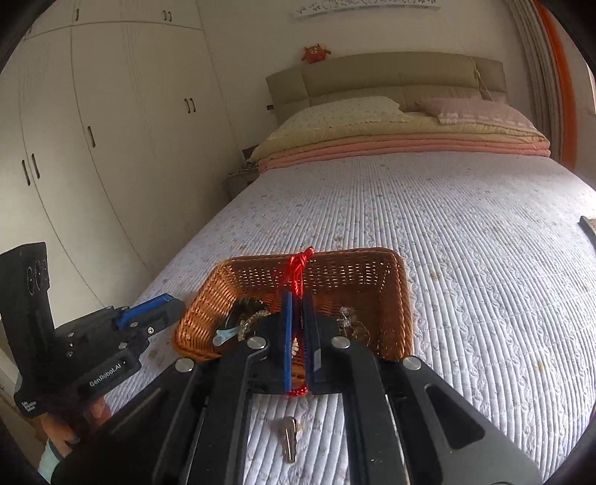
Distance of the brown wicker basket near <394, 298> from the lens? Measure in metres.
About 0.238 m.
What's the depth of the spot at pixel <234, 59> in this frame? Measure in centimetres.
145.9 cm, roughly.
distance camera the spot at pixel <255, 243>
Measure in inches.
Roughly 20.9 in.
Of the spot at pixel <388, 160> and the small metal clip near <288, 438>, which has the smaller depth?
The small metal clip near <288, 438> is closer to the camera.
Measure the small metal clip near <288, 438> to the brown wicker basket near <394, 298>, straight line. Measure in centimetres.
Roughly 19.4 cm in a straight line.
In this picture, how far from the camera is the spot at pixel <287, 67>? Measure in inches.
Roughly 56.4 in.
